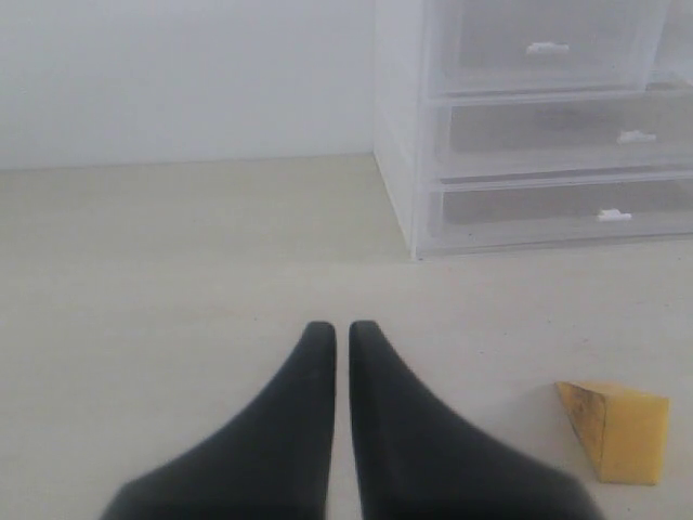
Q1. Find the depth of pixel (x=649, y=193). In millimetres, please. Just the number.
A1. 474

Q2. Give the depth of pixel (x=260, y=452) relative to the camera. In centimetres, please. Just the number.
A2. 6.5

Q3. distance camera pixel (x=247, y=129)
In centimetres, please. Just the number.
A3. 66.1

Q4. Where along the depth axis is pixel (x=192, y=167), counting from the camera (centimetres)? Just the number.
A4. 67.5

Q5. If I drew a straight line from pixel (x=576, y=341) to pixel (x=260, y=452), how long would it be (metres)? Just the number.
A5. 0.381

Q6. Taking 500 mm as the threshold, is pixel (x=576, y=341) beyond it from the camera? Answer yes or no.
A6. No

